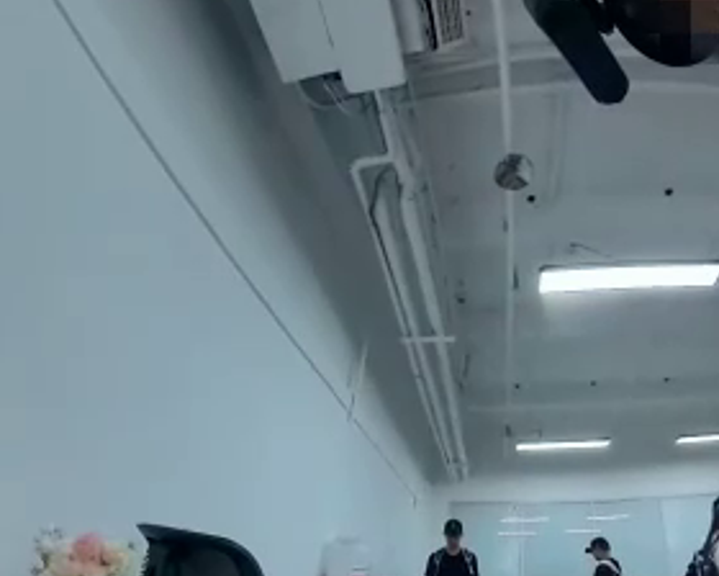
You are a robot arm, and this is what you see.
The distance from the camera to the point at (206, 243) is 1375 millimeters.
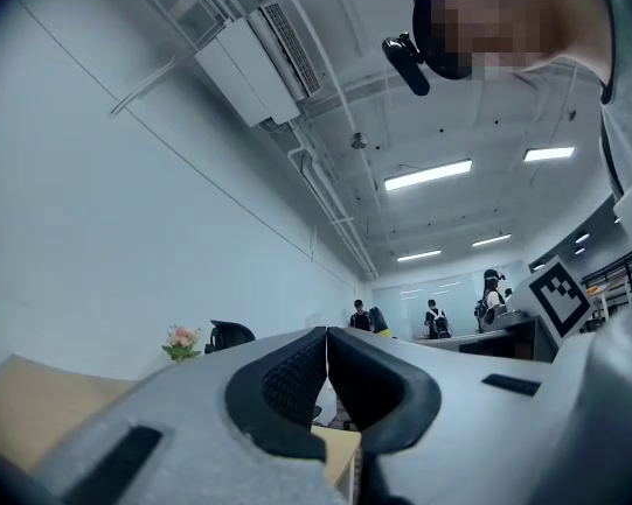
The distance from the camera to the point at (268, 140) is 1914 millimeters.
